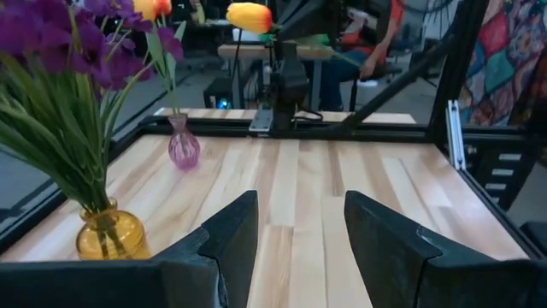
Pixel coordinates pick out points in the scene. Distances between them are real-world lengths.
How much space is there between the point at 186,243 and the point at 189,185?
485 mm

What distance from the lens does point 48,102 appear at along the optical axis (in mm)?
194

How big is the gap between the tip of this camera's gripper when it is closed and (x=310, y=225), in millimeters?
335

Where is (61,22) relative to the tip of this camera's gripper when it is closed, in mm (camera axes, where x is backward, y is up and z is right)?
(-45, 95, -131)

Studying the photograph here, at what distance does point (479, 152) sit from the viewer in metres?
0.649

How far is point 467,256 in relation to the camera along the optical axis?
0.059 m

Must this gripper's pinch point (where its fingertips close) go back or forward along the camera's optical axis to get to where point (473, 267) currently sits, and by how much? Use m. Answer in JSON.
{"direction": "back", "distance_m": 0.064}

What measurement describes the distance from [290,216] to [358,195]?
360mm

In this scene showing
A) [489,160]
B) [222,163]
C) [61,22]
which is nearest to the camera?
[61,22]

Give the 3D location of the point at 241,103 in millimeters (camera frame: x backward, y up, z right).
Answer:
(-2321, 441, -291)

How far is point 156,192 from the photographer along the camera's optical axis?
0.507 meters

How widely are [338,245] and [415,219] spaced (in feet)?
0.466

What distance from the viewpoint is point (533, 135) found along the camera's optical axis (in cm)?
63.4

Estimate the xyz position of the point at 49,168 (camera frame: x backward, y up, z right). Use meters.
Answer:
(-0.229, -0.010, -0.190)

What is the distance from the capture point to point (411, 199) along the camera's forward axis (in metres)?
0.481

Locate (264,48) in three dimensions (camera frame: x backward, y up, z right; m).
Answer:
(-1.866, 0.731, -0.079)

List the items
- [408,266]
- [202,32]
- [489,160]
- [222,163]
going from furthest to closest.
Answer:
[202,32] > [489,160] > [222,163] > [408,266]

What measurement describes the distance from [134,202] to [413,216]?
18.56 inches

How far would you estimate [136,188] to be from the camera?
1.700 ft

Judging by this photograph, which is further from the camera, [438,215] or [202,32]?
[202,32]

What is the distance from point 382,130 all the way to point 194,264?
2.359ft

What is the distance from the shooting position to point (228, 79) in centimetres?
256.2

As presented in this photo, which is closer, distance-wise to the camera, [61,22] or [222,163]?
[61,22]

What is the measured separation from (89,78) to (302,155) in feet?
1.541

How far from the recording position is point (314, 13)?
1.100 feet

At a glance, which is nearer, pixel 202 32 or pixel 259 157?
pixel 259 157

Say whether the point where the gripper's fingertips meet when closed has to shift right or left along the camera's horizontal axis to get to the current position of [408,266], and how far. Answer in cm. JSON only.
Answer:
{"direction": "right", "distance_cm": 2.1}
